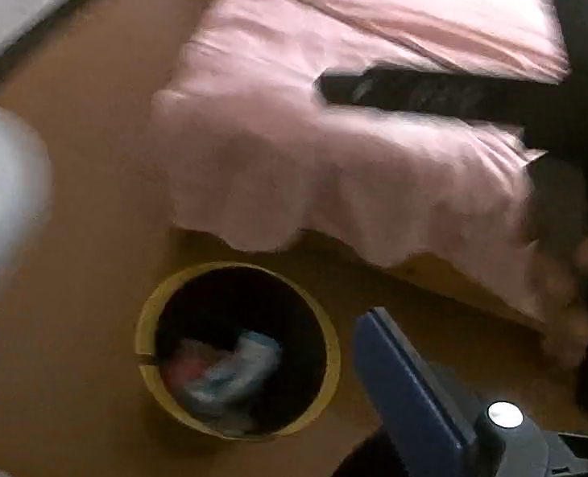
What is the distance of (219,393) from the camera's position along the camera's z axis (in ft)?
2.270

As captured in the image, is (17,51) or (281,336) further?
(17,51)

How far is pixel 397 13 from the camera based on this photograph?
0.895 m

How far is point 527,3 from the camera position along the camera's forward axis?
1.365 m

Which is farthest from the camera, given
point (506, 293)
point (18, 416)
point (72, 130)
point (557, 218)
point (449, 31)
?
point (72, 130)

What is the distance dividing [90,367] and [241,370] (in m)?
0.249

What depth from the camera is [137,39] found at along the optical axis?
4.205 feet

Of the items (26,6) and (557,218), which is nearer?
(557,218)

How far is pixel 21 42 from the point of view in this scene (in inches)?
41.26

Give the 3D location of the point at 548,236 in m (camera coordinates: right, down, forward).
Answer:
(0.110, 0.002, 0.192)

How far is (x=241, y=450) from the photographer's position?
747 mm

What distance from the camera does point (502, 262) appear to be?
706mm

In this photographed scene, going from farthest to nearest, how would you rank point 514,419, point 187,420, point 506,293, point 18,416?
point 506,293, point 18,416, point 187,420, point 514,419

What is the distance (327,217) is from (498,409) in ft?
1.951

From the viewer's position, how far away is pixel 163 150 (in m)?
0.608

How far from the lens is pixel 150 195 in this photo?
3.198ft

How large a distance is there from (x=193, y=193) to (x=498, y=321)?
0.762 meters

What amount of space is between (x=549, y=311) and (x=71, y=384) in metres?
0.716

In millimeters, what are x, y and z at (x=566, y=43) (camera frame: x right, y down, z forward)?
(102, -63, 148)

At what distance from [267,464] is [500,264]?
471mm

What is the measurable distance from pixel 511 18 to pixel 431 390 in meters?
1.398

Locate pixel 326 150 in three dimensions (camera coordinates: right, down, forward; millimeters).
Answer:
(40, -103, 583)

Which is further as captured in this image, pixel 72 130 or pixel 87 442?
pixel 72 130
